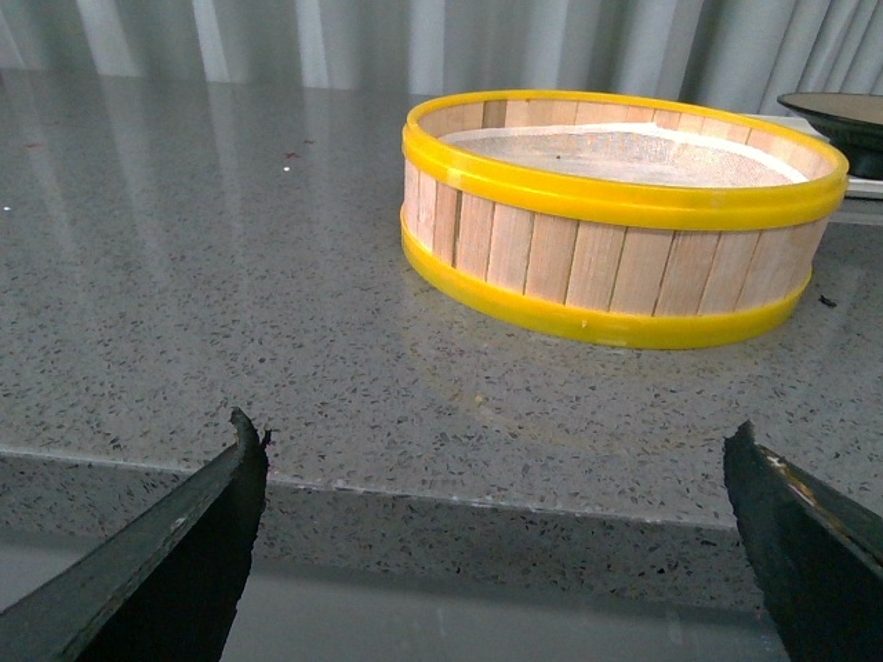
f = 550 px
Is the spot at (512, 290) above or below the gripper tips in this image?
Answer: above
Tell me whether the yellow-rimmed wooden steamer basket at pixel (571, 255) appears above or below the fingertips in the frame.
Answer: above
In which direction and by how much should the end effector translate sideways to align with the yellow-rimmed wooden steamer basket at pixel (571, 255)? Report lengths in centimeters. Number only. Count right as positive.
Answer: 4.3
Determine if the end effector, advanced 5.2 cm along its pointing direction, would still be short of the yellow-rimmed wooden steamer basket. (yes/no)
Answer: yes
